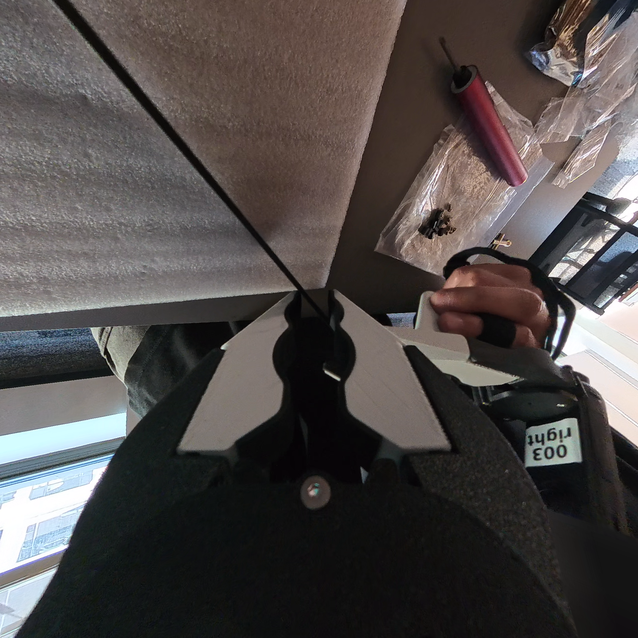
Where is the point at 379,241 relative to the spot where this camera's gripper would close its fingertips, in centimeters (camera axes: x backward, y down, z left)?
(-14.1, -7.1, -6.6)

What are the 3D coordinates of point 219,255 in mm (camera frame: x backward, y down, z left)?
(-224, -53, 83)

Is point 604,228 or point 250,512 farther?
point 604,228

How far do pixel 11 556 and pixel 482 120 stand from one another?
7.295 ft

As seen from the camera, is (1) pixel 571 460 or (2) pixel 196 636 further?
(1) pixel 571 460

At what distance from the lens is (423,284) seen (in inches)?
15.28

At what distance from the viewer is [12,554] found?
4.019 feet

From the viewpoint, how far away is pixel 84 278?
191mm

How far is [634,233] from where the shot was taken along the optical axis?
1413 mm

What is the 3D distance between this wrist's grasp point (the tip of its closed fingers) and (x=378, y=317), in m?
0.285

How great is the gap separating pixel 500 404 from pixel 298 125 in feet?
0.791

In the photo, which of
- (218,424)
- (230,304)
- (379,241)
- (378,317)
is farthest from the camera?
(378,317)

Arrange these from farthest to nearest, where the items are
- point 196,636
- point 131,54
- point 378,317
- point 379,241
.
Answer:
point 378,317
point 379,241
point 131,54
point 196,636

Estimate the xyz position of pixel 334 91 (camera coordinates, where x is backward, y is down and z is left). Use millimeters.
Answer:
(-183, -155, -10)

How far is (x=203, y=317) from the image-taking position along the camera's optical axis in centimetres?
26.2

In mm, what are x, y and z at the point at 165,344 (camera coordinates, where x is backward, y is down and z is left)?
(-320, 31, 184)

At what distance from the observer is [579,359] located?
12.647ft

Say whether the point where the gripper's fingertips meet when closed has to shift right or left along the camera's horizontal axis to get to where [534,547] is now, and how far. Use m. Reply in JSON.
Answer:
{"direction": "right", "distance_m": 0.038}

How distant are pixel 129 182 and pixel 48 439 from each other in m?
1.757

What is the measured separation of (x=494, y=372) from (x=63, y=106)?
0.880ft

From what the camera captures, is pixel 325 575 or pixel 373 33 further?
pixel 373 33

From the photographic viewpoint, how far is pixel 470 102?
218 mm

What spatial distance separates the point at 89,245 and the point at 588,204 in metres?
2.344

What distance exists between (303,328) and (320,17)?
0.248m

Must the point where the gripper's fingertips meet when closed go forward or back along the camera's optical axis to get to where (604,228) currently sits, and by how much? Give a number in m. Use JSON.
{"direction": "forward", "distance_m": 1.466}

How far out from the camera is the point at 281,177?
0.204 m

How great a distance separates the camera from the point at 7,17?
11.4 cm
